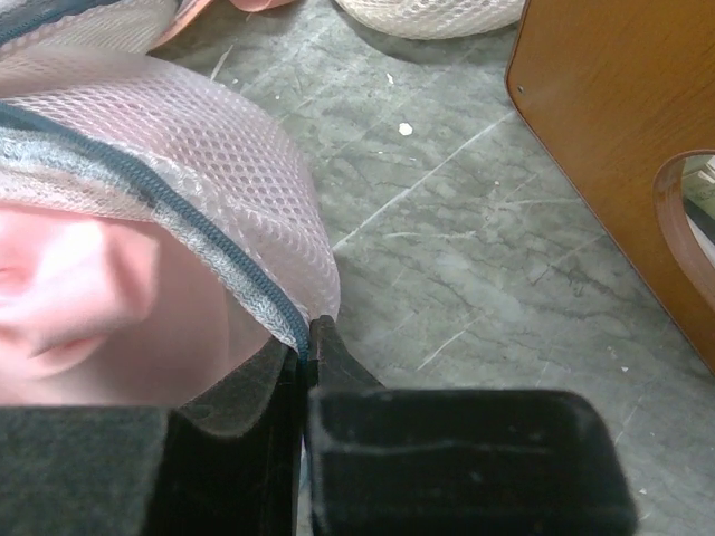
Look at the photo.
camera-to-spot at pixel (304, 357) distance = 0.107m.
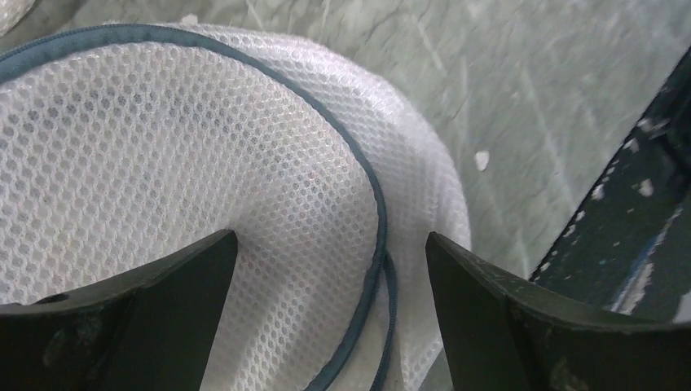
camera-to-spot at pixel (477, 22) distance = 0.190m.
